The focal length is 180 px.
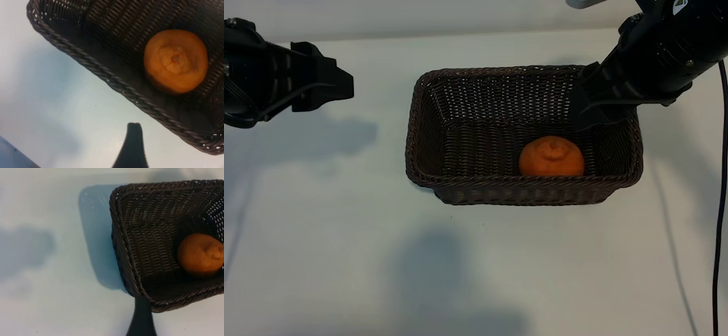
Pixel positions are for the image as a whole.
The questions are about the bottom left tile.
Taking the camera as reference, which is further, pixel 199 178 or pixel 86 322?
pixel 199 178

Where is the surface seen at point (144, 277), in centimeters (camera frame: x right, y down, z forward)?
(6.4, 6.3, 37.5)

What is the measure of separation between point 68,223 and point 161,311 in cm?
23.9

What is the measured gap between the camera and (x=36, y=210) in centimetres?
35.2

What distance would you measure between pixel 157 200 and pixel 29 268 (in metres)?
0.271

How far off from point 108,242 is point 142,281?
0.106 meters

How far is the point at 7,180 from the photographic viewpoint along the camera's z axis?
345 mm

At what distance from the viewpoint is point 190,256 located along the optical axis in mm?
368

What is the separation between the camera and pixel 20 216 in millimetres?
340

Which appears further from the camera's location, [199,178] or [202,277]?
[199,178]

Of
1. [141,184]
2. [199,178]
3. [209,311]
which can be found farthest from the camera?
[199,178]

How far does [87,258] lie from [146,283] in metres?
0.131

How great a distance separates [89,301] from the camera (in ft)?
1.149

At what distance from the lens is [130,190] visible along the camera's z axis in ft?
1.029

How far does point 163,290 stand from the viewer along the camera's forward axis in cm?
35.3

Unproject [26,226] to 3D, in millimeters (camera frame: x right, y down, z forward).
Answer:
(-164, -40, 341)

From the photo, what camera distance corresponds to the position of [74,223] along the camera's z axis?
37.2 centimetres
